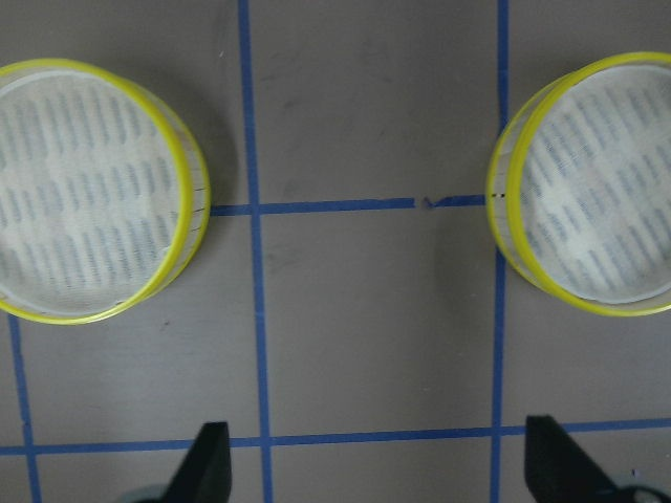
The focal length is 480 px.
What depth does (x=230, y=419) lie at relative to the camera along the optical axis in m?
0.50

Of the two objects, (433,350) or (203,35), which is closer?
(203,35)

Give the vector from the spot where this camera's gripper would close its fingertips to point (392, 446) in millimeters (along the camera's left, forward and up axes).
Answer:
(-42, 343, -146)

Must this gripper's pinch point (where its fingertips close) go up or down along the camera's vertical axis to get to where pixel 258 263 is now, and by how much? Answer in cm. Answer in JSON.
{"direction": "up", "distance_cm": 4.5}

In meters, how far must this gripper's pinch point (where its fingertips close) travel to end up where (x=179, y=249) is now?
0.30

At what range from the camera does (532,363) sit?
49.1cm

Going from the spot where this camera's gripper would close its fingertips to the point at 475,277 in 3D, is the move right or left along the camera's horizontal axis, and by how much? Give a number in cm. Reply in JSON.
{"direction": "right", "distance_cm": 12.1}

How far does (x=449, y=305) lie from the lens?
0.48 meters

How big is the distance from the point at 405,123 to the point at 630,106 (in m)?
0.20

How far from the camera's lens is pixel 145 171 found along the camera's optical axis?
0.43 metres

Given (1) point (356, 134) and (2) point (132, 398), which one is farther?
(2) point (132, 398)

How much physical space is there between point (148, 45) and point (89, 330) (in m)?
0.28

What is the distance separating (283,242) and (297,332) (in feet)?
0.30

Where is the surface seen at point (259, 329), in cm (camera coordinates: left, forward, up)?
(8.2, 48.3, -8.1)

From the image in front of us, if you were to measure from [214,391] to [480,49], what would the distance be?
420 millimetres

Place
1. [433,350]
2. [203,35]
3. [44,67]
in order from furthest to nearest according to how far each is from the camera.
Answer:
[433,350] → [203,35] → [44,67]

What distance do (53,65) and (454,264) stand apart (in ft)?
1.27

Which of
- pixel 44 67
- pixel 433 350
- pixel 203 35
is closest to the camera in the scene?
pixel 44 67

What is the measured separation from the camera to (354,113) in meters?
0.45

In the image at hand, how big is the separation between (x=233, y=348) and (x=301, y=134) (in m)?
0.22

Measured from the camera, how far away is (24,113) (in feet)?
1.35

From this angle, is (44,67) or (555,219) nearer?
(44,67)

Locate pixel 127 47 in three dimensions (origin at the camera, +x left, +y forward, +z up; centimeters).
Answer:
(19.6, 44.2, 18.4)

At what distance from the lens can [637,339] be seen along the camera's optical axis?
48.9 cm

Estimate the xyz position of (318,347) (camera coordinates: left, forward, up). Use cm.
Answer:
(2.4, 48.6, -10.0)

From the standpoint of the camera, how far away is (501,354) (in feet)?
1.61

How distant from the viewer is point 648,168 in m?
0.44
